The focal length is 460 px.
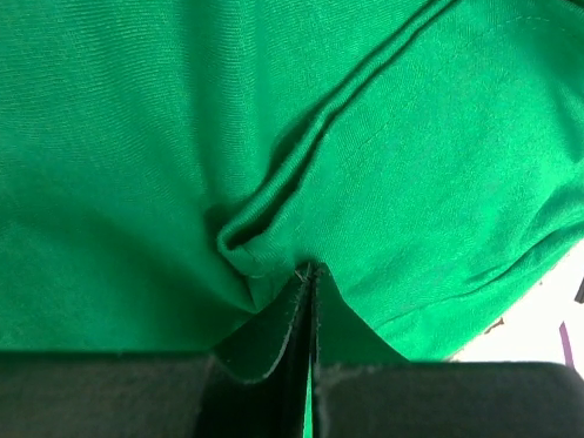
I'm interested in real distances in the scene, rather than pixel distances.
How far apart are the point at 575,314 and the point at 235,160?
38.1 centimetres

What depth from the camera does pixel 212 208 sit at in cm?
11.1

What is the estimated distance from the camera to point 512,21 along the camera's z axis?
132 millimetres

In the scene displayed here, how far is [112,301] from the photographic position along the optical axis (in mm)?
110

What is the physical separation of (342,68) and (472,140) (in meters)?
0.06

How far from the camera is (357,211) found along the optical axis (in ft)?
0.45

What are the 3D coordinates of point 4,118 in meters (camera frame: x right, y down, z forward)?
(-0.047, -0.017, 0.079)

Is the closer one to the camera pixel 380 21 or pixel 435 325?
pixel 380 21

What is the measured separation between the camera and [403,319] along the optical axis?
0.20m

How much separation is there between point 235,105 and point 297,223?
0.135ft

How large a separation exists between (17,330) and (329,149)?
8.2 cm

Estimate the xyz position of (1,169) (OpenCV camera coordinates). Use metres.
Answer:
(-0.050, -0.009, 0.083)

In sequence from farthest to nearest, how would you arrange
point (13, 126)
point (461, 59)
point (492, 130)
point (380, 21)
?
point (492, 130)
point (461, 59)
point (380, 21)
point (13, 126)

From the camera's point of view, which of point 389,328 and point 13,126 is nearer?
point 13,126

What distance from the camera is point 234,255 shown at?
4.62 inches

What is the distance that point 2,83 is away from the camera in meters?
0.08

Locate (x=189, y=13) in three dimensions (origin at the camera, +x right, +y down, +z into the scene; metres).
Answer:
(-0.018, -0.037, 0.084)

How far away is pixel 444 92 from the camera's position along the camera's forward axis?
0.13 m

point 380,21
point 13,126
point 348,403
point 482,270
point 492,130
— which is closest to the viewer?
point 348,403

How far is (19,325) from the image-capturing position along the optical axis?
0.10 metres

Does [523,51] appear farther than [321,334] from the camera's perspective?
Yes

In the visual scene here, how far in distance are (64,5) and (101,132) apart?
21 mm

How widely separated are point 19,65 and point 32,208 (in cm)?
2.7
